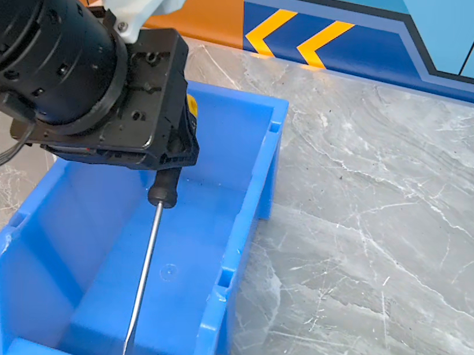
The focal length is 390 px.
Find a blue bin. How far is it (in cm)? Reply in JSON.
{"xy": [63, 260], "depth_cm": 30.2}
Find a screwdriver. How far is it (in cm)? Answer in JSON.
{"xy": [163, 192], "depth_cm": 28.1}
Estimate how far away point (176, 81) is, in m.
0.208
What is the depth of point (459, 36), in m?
0.511
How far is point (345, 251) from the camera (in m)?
0.383
